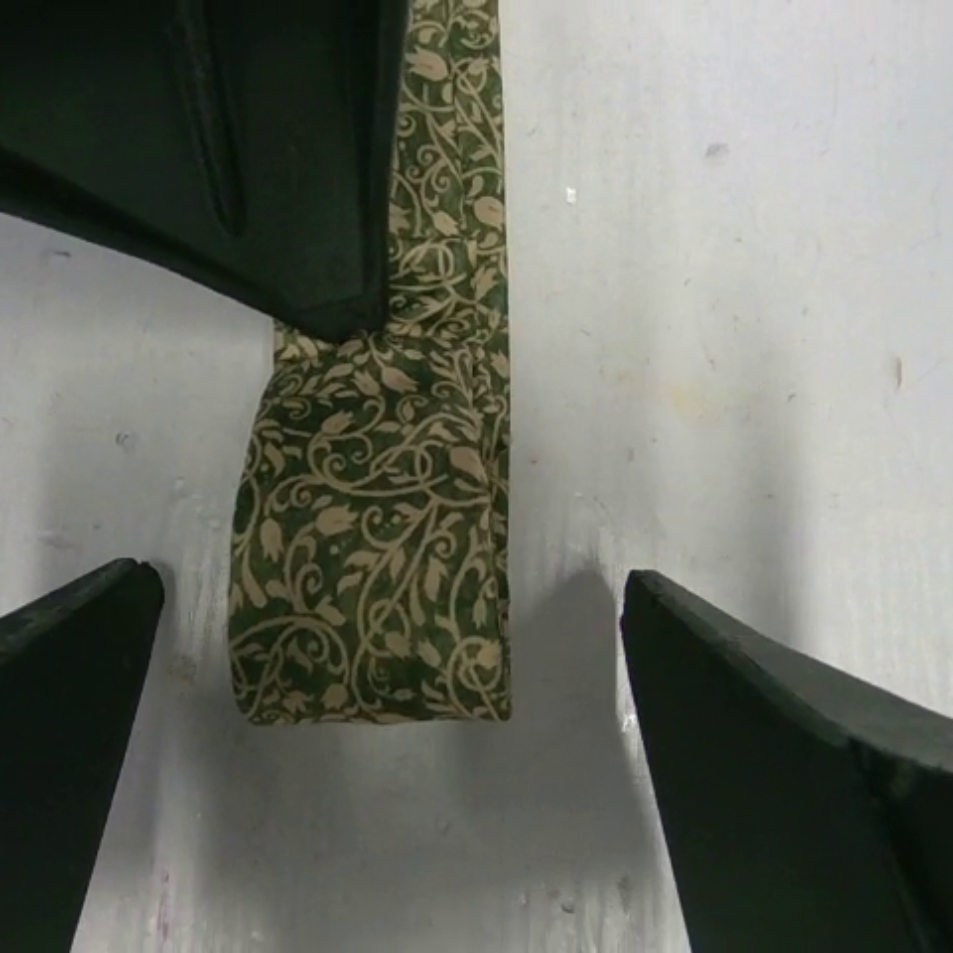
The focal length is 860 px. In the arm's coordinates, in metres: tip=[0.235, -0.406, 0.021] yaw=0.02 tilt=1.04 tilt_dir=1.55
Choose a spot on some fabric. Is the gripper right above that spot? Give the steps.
Fabric: at (368, 525)
Spot straight below the gripper: (384, 584)
Gap right in the image ~ -0.003 m
Gap up in the image ~ 0.008 m
Image right, in the arm's axes = (cos(yaw), sin(yaw)) = (cos(0.02), sin(0.02)) = (1.000, 0.020)
Image up, in the arm's axes = (-sin(yaw), cos(yaw)) = (-0.020, 1.000)
Move = gap right * image right + gap up * image up = -0.003 * (1.000, 0.020) + 0.008 * (-0.020, 1.000) = (-0.003, 0.008) m
Target = tip + move = (0.235, -0.406) + (-0.003, 0.008) = (0.232, -0.398) m
Length of the move = sqrt((-0.003)**2 + 0.008**2) = 0.009 m
Lined up (within 0.02 m)? 0.009 < 0.02, so yes
